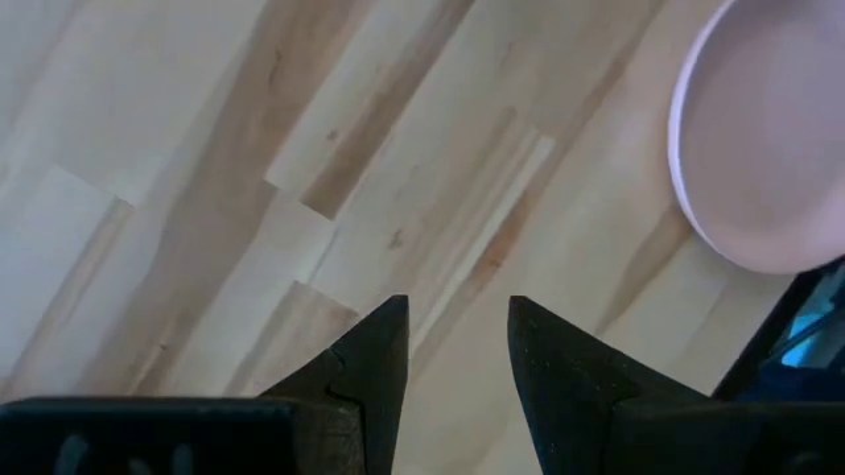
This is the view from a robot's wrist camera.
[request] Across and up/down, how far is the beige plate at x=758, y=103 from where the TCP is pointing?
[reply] 21.4 cm right and 4.5 cm up
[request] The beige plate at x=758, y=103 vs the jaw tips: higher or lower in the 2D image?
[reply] higher
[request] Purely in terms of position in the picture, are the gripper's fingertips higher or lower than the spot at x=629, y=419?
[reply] higher
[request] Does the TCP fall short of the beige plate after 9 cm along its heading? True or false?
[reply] true
